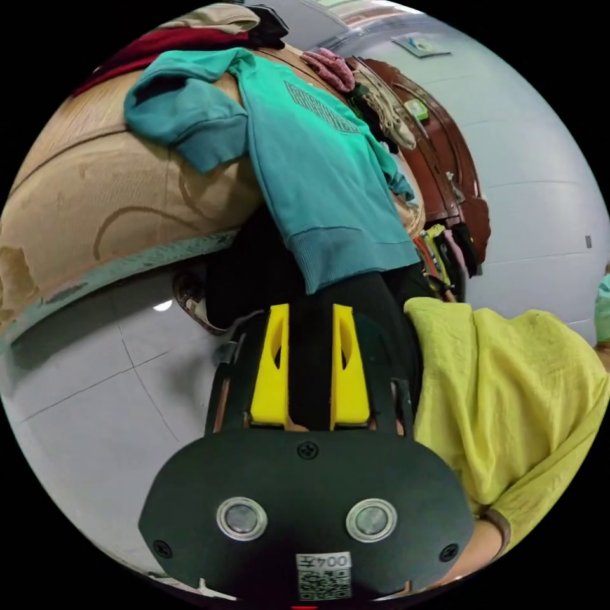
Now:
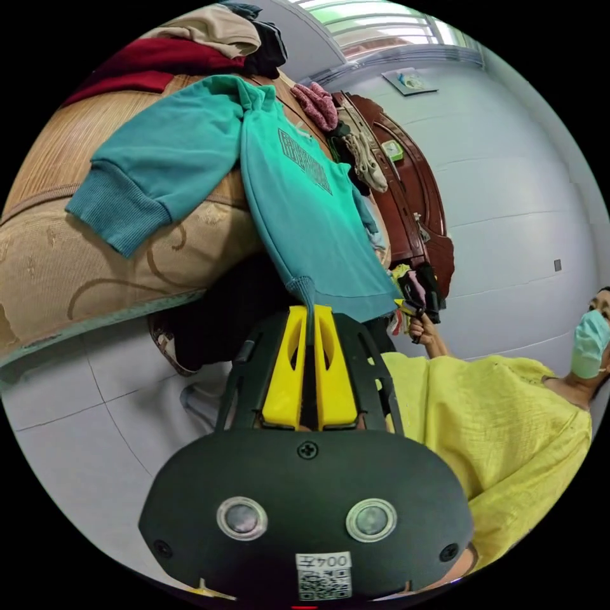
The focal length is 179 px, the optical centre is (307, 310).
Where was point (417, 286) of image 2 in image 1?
[454, 247]
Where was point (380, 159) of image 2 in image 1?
[405, 117]
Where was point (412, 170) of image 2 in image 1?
[441, 130]
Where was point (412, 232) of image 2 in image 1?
[446, 191]
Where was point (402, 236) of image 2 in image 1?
[436, 195]
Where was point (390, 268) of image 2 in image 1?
[425, 228]
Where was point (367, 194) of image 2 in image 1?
[396, 151]
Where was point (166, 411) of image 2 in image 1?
[198, 371]
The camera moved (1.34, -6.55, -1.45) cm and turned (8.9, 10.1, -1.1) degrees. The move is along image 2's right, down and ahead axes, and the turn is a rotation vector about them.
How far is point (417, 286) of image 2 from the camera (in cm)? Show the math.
Match in image 1: (454, 247)
Lens distortion: too large to triangulate
Depth ≈ 92.7 cm
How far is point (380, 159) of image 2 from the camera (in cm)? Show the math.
Match in image 1: (405, 117)
Lens distortion: too large to triangulate
Depth ≈ 106.3 cm
